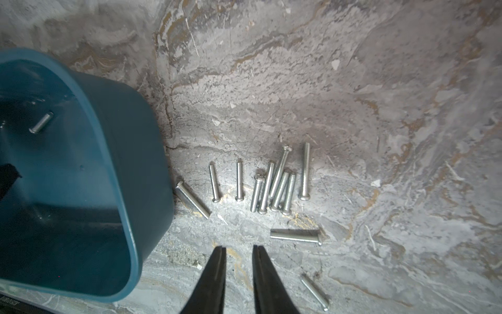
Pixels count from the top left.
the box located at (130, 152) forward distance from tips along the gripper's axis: 4.3 centimetres
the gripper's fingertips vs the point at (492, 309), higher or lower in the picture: higher
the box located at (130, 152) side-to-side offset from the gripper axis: left: 7.5 centimetres
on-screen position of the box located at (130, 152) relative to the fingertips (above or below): above
